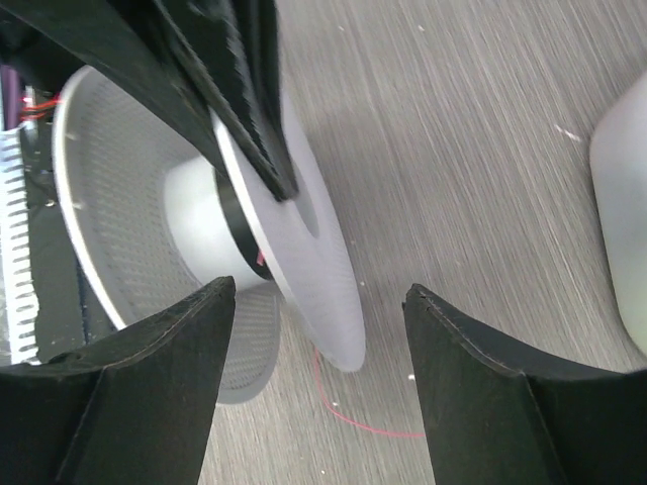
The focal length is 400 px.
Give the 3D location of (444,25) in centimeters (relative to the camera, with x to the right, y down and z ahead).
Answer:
(10.9, -19.8, 35.9)

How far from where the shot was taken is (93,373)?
0.060 metres

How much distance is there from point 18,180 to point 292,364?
0.303 metres

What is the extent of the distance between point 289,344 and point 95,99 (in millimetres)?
218

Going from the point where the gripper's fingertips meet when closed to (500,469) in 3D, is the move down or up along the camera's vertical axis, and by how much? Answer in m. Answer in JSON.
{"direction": "down", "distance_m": 0.025}

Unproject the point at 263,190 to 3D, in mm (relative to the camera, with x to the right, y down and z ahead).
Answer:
(-23, -19, 146)

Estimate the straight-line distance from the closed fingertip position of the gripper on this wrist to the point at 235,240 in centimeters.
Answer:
6.1

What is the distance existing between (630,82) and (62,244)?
1.669 ft

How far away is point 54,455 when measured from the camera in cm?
5.7

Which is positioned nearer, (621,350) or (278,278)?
(278,278)

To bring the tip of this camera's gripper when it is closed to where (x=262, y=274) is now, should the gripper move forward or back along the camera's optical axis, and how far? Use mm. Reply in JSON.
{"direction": "forward", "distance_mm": 54}

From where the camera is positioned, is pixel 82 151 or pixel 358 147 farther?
pixel 358 147

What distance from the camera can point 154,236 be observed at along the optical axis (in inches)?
6.91

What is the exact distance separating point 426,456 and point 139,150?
27.9 centimetres

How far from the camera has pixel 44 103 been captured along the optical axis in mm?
368

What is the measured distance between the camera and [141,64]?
10.8 cm

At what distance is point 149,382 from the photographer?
0.079 metres

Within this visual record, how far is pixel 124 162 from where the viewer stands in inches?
6.82

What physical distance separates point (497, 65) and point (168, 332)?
0.364 metres

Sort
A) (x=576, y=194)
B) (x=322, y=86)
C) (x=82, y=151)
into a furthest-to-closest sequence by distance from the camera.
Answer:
(x=322, y=86) > (x=576, y=194) > (x=82, y=151)

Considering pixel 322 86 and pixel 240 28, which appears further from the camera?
pixel 322 86

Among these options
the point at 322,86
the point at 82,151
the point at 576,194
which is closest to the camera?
the point at 82,151

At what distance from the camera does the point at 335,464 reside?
29.4cm

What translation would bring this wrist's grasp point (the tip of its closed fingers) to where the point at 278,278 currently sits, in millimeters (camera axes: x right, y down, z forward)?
(-13, -5, -11)

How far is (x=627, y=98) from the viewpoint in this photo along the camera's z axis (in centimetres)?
27.1

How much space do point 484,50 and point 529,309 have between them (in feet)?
0.753

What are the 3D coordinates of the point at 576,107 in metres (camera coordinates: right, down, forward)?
(0.214, -0.115, 0.333)
